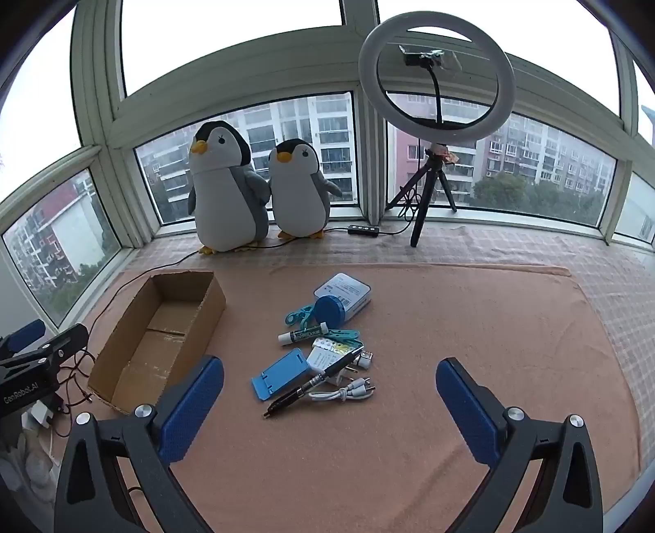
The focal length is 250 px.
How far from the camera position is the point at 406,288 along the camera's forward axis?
41.3 cm

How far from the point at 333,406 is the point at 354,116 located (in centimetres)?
54.3

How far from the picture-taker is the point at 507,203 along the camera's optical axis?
22.20 inches

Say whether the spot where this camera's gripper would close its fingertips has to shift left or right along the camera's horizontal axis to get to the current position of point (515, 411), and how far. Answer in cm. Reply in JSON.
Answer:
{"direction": "right", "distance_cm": 6.2}

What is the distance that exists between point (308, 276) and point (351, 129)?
0.344m

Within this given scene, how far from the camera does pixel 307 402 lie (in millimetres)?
284

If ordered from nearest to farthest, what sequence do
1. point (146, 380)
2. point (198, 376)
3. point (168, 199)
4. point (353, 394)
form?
1. point (198, 376)
2. point (353, 394)
3. point (146, 380)
4. point (168, 199)

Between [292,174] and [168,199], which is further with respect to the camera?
[168,199]

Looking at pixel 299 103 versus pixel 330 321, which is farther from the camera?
pixel 299 103

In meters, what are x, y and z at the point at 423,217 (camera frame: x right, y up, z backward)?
(0.193, 0.136, -0.479)

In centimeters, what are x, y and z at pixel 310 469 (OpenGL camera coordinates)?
(-2.0, -20.0, -22.0)

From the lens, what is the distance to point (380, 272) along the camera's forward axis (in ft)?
1.483

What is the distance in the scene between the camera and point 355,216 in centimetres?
59.9

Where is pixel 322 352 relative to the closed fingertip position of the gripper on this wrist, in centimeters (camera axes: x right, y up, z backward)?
(-0.9, -4.9, -18.2)

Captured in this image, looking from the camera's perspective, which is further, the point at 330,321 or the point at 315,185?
the point at 315,185

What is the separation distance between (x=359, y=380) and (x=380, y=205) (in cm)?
41.8

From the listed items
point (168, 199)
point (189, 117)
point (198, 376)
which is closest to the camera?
point (198, 376)

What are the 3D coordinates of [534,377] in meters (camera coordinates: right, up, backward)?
(0.293, -0.132, -0.253)

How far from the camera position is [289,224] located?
1.741ft

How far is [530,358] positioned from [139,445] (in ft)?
1.403

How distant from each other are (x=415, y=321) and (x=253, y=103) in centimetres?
54.7

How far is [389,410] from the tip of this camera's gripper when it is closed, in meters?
0.190

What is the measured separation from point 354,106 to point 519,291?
0.503 metres

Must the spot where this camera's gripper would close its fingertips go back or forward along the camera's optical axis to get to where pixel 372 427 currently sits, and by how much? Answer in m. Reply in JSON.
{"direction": "forward", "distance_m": 0.123}

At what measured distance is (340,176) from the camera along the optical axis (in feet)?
1.864

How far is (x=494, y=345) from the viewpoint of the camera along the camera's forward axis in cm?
30.7

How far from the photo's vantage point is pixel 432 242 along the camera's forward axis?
20.23 inches
